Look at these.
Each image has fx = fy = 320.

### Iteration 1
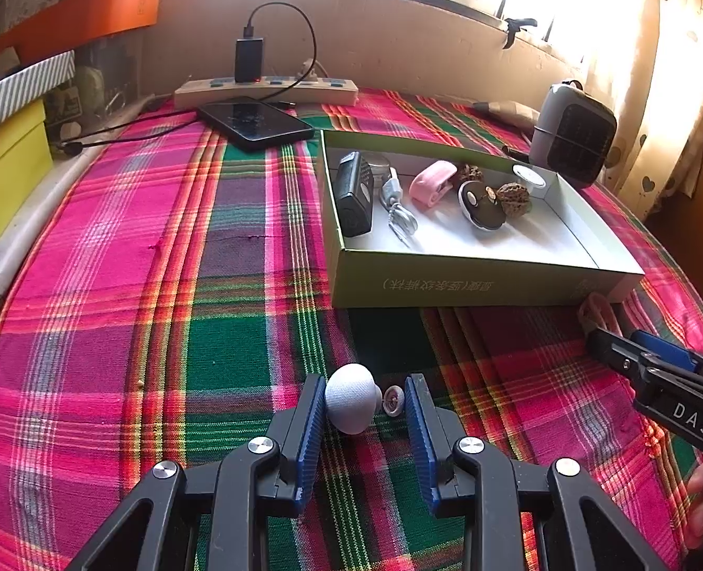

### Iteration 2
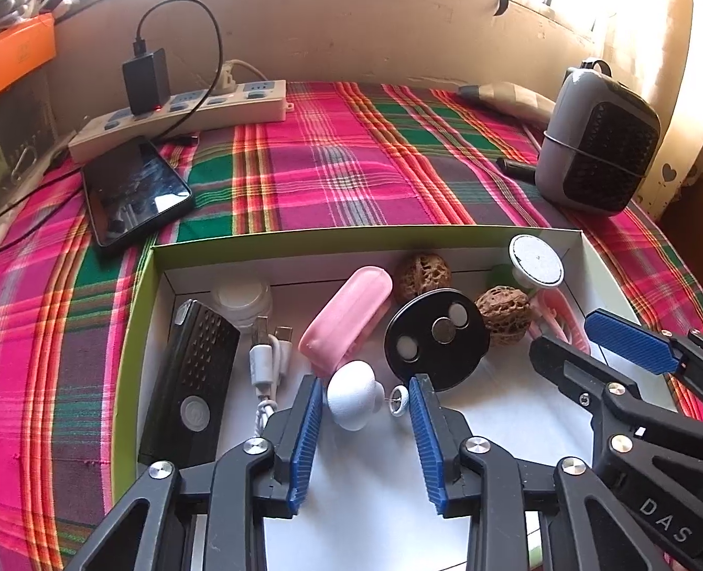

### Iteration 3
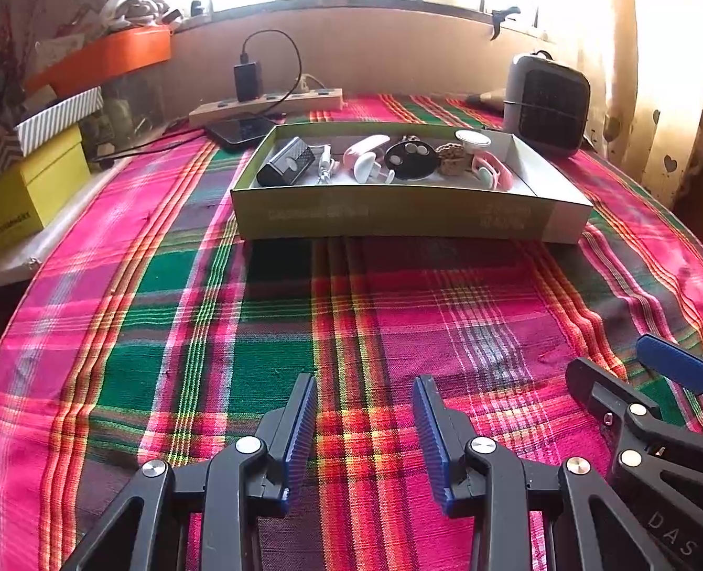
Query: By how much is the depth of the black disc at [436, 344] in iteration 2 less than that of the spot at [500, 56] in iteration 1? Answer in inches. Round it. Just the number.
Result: 15
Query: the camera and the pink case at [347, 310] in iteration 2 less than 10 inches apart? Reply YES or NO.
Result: YES
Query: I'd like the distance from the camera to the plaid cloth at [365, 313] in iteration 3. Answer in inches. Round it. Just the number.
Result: 6
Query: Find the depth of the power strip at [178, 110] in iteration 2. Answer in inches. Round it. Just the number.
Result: 10
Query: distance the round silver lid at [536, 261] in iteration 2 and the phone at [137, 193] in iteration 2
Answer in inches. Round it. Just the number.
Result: 10
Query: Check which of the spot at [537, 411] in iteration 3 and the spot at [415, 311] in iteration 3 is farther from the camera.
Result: spot at [415, 311] in iteration 3
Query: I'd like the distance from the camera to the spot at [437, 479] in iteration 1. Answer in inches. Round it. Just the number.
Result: 3
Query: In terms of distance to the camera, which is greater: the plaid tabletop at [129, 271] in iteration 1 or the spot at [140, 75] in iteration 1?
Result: spot at [140, 75] in iteration 1
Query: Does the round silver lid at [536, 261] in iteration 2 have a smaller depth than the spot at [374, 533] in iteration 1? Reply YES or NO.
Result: NO
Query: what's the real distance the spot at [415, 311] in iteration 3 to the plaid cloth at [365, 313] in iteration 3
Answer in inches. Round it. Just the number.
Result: 1
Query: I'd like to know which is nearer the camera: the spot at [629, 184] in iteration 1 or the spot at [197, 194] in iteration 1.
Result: spot at [197, 194] in iteration 1
